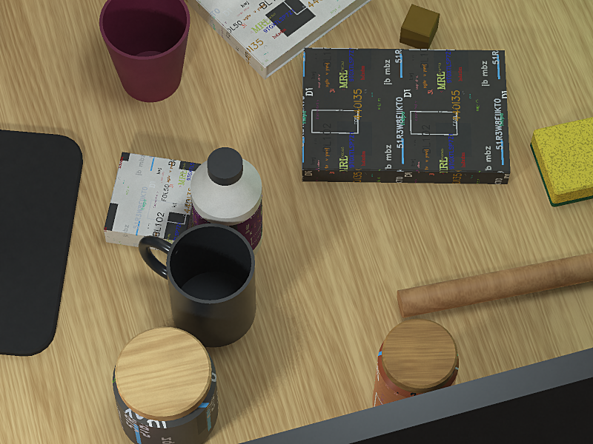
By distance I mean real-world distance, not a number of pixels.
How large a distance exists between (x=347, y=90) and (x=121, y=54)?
0.711 ft

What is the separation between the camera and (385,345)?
1508 mm

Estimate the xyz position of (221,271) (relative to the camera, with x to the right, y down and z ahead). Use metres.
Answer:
(-0.067, 0.044, 1.661)

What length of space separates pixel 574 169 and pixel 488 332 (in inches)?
6.78

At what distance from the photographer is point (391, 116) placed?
1713 millimetres

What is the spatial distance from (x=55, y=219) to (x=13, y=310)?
9.5 centimetres

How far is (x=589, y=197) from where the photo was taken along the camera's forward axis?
1700mm

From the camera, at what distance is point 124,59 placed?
65.41 inches

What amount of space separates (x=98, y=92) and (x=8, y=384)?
302 mm

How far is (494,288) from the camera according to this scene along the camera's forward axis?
5.372 ft

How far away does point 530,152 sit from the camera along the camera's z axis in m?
1.73

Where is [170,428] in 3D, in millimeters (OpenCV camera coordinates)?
(-103, 170, 1525)

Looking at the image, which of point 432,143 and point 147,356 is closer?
point 147,356

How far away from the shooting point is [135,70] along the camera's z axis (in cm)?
167.7

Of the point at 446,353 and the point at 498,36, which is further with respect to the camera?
the point at 498,36

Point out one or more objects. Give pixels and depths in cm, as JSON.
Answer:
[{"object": "cube", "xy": [419, 27], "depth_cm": 175.1}, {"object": "book", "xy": [405, 116], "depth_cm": 171.3}]

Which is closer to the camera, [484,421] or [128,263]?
[484,421]

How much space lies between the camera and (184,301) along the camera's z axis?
1562 mm
